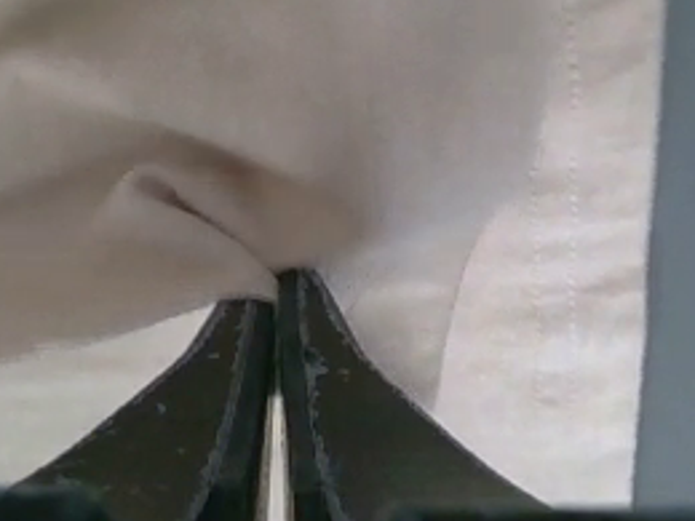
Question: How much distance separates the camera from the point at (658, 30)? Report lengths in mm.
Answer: That's 167 millimetres.

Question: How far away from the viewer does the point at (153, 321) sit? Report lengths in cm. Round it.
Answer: Estimated at 20 centimetres.

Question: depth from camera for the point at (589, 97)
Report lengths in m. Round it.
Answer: Roughly 0.17 metres from the viewpoint.

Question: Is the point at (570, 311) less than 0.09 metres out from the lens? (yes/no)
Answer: no

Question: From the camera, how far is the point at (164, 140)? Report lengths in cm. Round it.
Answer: Its depth is about 17 centimetres.

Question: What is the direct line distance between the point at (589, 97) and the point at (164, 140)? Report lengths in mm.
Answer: The distance is about 71 millimetres.

